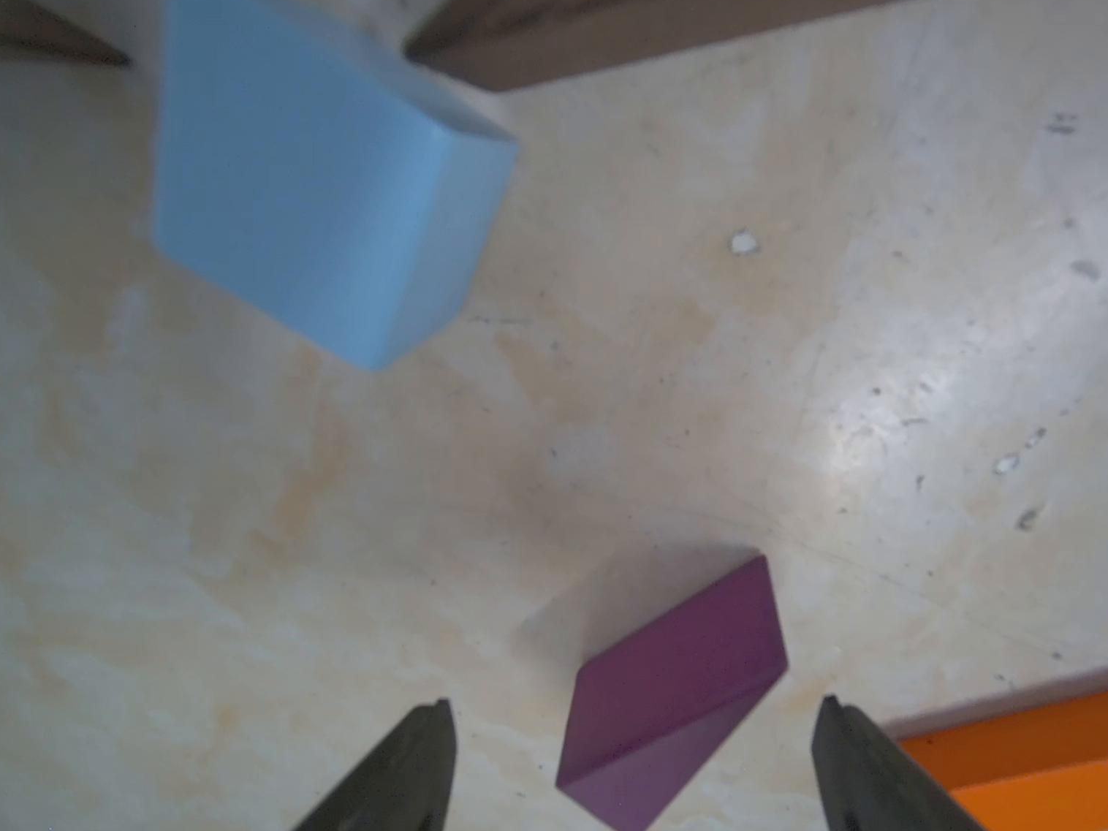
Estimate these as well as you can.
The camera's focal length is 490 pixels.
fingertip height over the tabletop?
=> 2.4 centimeters
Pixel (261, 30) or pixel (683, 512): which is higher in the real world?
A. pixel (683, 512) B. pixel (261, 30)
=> B
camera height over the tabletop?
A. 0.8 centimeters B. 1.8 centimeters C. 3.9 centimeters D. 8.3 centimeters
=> D
